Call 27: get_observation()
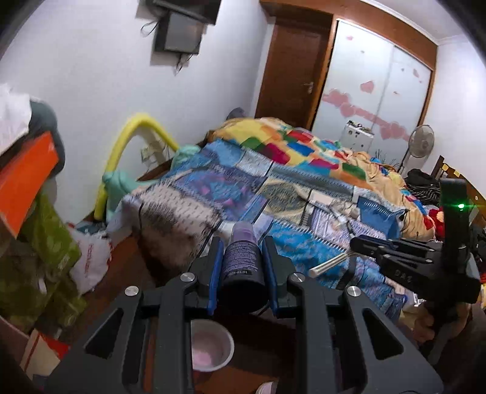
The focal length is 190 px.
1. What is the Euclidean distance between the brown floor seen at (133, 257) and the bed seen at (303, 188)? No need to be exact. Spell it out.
eight hundred sixty-five millimetres
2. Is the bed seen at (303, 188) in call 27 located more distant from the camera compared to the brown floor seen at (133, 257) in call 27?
no
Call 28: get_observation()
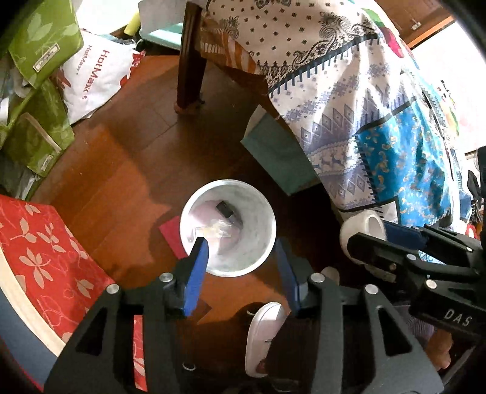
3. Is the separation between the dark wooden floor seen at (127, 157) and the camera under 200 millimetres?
no
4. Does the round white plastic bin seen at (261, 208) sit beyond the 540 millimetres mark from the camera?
no
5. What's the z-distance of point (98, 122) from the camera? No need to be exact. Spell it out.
four hundred forty-two millimetres
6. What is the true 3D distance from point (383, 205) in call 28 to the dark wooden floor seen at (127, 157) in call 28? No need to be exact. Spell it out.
six hundred eighteen millimetres
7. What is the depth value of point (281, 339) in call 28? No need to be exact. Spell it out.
three hundred forty-eight millimetres
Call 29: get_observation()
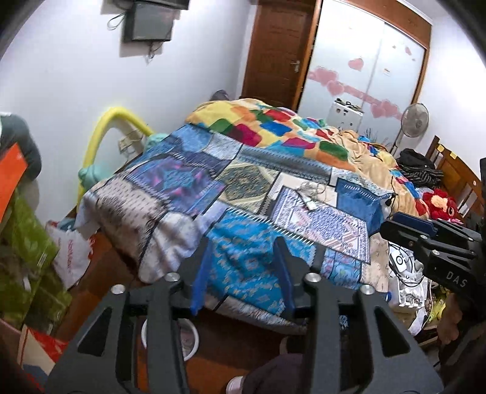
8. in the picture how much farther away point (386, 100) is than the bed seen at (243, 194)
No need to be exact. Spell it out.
one thousand forty-five millimetres
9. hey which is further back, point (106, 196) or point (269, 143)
point (269, 143)
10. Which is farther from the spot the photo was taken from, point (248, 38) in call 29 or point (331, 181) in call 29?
point (248, 38) in call 29
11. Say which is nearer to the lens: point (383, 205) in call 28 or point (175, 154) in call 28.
point (383, 205) in call 28
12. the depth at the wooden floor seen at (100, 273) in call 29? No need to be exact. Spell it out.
six hundred fifty-six millimetres
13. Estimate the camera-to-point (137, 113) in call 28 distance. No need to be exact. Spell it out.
four hundred ninety-one millimetres
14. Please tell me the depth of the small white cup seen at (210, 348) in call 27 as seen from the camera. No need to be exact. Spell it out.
five hundred twenty-four millimetres
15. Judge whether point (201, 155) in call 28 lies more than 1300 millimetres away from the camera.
no
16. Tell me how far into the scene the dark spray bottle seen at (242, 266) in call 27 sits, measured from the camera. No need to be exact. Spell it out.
eighty-nine millimetres
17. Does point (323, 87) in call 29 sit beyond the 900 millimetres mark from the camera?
yes
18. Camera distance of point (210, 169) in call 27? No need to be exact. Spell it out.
six hundred sixty-two millimetres
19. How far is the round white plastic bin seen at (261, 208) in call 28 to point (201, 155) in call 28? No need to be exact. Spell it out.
two hundred sixty-eight millimetres
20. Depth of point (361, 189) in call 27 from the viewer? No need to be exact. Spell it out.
seven hundred eighteen millimetres
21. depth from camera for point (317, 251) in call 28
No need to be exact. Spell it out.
six hundred ten millimetres
